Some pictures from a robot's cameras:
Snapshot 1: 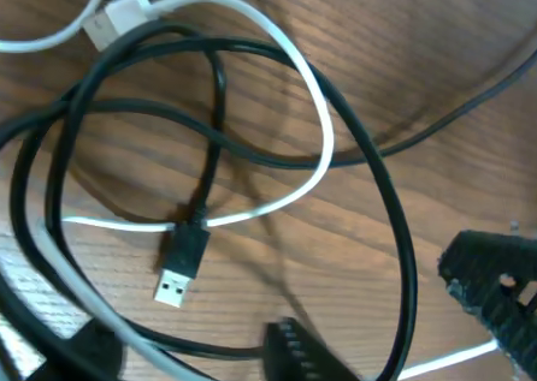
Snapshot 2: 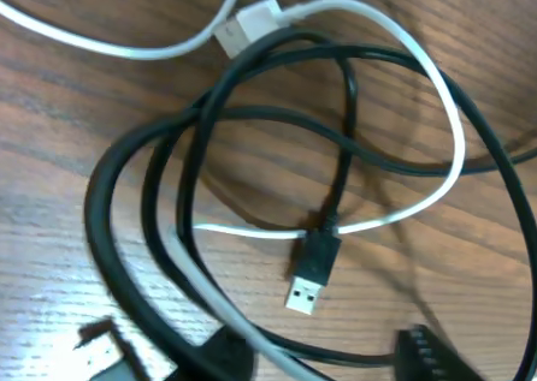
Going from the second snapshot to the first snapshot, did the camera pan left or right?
Right
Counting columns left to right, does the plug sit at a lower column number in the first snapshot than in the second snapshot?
Yes
